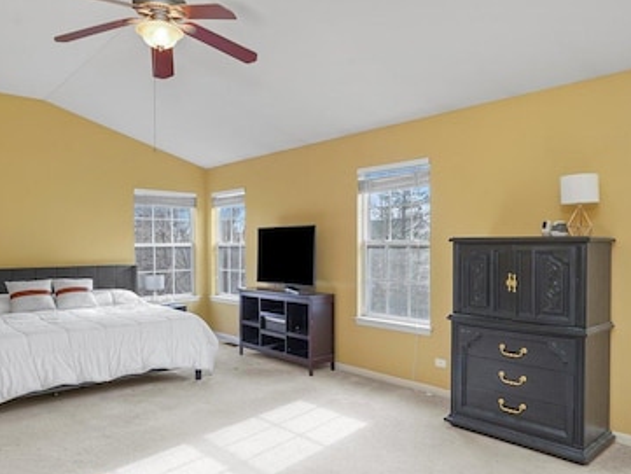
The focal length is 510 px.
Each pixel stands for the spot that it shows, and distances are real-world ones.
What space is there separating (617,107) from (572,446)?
229 cm

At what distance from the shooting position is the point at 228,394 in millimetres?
4784

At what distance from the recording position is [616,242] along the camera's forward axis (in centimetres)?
341

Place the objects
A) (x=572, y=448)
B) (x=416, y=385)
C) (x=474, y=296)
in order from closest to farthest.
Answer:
(x=572, y=448)
(x=474, y=296)
(x=416, y=385)

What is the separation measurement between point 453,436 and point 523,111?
8.32 feet

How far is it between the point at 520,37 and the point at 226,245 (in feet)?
17.1

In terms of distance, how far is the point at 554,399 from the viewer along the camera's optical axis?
3237mm

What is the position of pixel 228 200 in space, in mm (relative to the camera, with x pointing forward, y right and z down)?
(7440, -1207, -513)

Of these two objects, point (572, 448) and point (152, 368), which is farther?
point (152, 368)

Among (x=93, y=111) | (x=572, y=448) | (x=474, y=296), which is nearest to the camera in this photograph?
(x=572, y=448)

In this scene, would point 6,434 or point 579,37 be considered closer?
point 579,37

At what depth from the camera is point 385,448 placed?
344 cm

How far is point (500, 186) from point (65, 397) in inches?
168

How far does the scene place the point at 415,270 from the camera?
16.2 ft

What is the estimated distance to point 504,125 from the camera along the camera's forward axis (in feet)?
13.4

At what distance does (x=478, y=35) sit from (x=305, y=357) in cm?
363

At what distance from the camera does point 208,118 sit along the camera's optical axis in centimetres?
597

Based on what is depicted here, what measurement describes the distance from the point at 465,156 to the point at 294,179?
2421 millimetres

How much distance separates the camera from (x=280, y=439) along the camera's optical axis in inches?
144

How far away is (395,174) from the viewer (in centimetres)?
506

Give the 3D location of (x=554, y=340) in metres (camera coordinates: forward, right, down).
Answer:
(3.24, 1.58, 0.68)

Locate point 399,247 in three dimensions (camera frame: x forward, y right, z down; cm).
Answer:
(509, 86, 11)

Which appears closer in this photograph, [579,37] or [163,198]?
[579,37]
